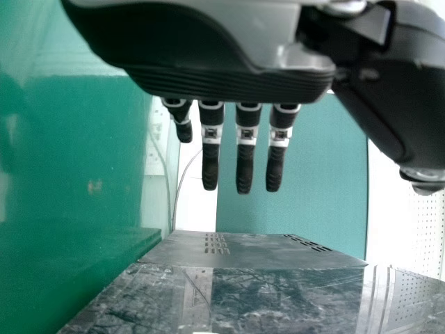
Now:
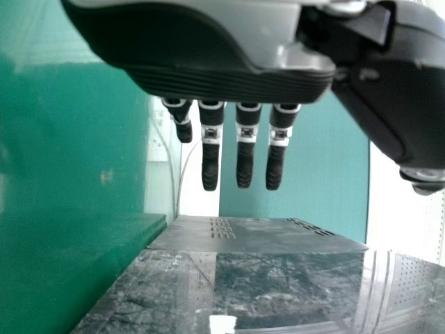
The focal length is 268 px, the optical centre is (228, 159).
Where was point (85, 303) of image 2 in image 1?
[68, 314]
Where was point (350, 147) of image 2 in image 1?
[349, 163]
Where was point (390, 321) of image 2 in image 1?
out of view
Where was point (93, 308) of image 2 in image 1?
[73, 319]
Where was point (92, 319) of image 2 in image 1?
[71, 329]
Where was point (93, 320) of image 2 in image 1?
[71, 331]
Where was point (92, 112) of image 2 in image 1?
[80, 120]
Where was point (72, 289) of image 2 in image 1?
[53, 299]
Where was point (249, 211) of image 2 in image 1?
[246, 227]
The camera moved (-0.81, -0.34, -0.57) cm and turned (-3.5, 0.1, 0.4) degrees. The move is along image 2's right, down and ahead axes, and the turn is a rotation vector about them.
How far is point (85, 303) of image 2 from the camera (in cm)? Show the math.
Match in image 1: (68, 314)
Lens distortion: too large to triangulate
Estimated depth ≈ 15.0 cm
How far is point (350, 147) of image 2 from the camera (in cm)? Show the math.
Match in image 1: (349, 163)
Lens distortion: too large to triangulate
Estimated depth ≈ 82.0 cm
